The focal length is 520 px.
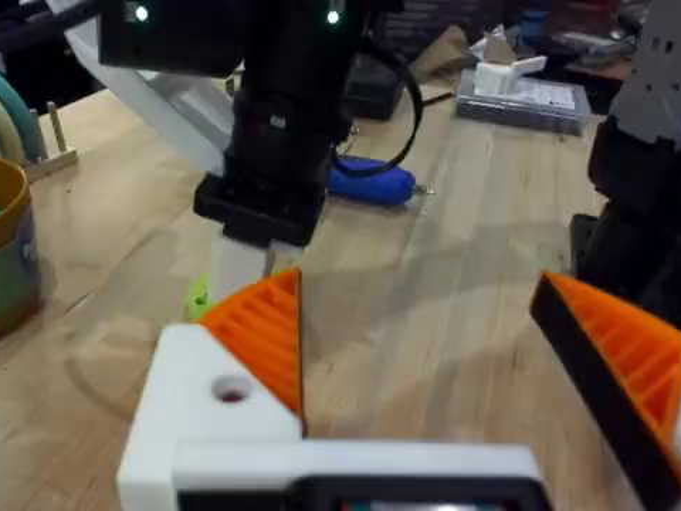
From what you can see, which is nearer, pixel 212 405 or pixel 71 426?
pixel 212 405

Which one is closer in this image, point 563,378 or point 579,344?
point 579,344

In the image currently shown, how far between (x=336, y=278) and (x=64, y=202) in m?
0.302

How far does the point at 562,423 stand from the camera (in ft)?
1.190

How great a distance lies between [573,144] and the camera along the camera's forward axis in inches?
31.00

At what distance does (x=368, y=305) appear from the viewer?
0.439 m

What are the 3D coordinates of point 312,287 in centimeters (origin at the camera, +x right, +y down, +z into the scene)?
(-2.5, 2.8, 45.0)

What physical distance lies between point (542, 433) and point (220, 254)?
24.2cm

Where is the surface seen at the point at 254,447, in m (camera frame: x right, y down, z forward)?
(-0.018, 0.039, 0.104)

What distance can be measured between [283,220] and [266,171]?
2.9 centimetres

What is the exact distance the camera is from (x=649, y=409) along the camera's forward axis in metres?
0.158

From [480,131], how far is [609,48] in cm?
67.6

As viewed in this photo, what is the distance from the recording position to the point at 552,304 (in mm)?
190

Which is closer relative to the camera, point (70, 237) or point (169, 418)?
point (169, 418)

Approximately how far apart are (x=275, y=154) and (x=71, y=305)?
243mm

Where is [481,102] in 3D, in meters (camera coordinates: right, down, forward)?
(0.216, -0.235, 0.820)

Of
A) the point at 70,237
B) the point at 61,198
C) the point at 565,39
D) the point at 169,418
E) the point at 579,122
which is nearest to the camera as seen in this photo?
the point at 169,418

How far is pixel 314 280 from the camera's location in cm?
46.0

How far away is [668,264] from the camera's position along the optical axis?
0.436 m

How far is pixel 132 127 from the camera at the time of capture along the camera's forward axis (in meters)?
0.695

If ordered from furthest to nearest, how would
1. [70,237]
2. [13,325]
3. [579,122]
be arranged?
1. [579,122]
2. [70,237]
3. [13,325]

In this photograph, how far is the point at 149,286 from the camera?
42.8 cm

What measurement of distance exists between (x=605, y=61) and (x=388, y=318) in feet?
3.631
